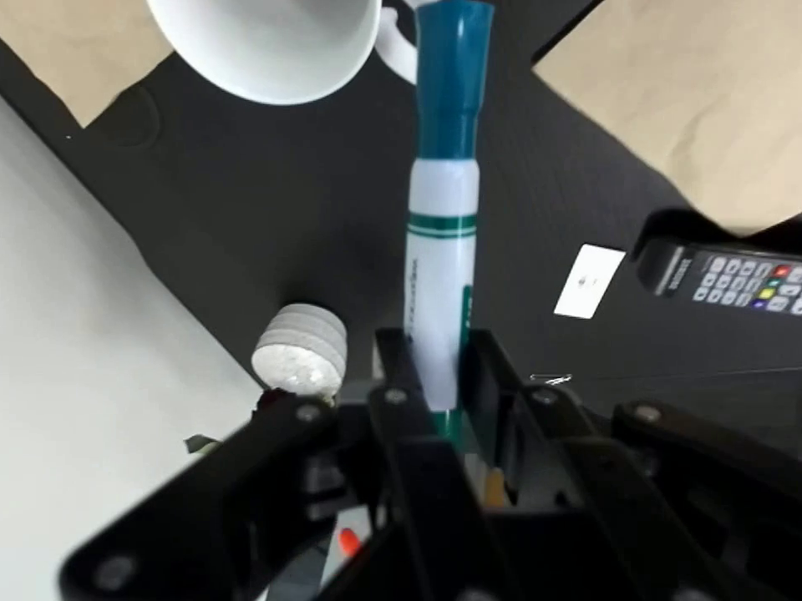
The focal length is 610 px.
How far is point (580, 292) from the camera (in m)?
0.435
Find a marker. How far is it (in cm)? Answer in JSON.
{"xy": [441, 196], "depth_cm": 14.9}
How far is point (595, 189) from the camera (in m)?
0.364
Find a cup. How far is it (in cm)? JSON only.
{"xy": [276, 50], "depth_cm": 26.1}
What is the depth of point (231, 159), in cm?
41.6
